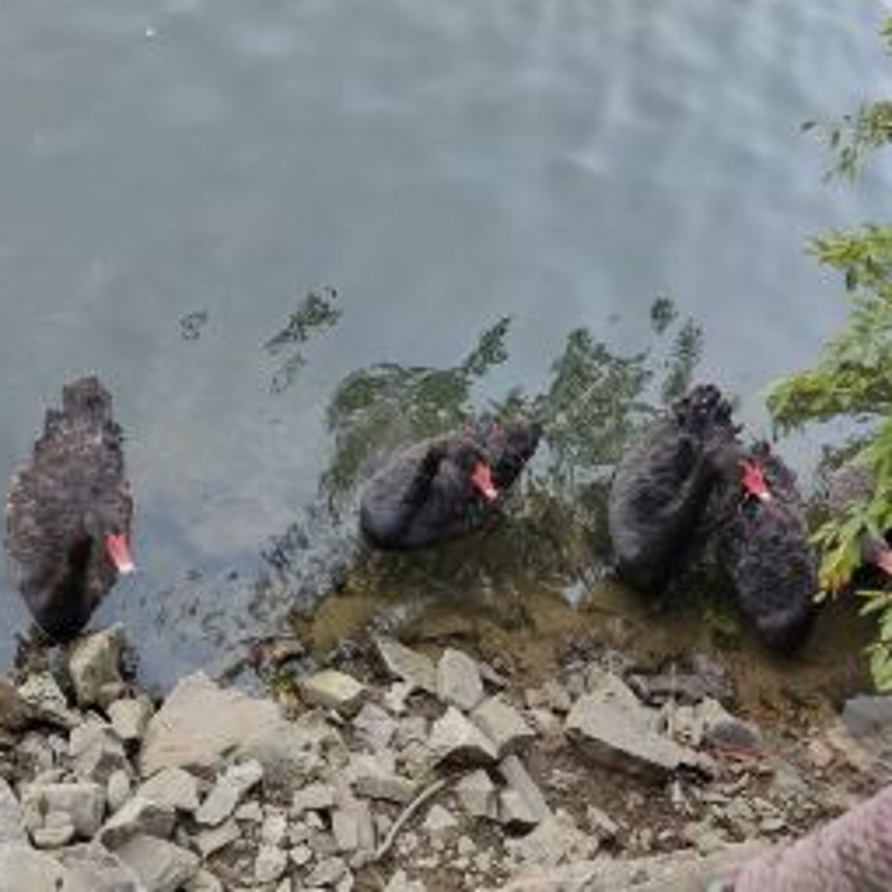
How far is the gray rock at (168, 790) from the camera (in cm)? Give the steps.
Edge pixels: (139, 784), (200, 800)
Physical size ~ 27.9 cm
Apparent size = sqrt((200 - 139)**2 + (800 - 784)**2) = 63 px
Focal length ~ 1510 px
Distance = focal length * physical size / apparent size = 1510 * 27.9 / 63 = 668.7 cm
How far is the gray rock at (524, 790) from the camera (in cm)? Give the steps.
Edge pixels: (501, 758), (543, 824)
Physical size ~ 37.2 cm
Apparent size = sqrt((543 - 501)**2 + (824 - 758)**2) = 78 px
Distance = focal length * physical size / apparent size = 1510 * 37.2 / 78 = 720.2 cm
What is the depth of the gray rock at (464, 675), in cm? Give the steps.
Edge pixels: (461, 650), (461, 709)
Physical size ~ 31.1 cm
Apparent size = 709 - 650 = 59 px
Distance = focal length * physical size / apparent size = 1510 * 31.1 / 59 = 795.9 cm
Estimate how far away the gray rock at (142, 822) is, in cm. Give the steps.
Edge pixels: (99, 830), (179, 814)
Physical size ~ 35.3 cm
Apparent size = sqrt((179 - 99)**2 + (830 - 814)**2) = 82 px
Distance = focal length * physical size / apparent size = 1510 * 35.3 / 82 = 650.0 cm
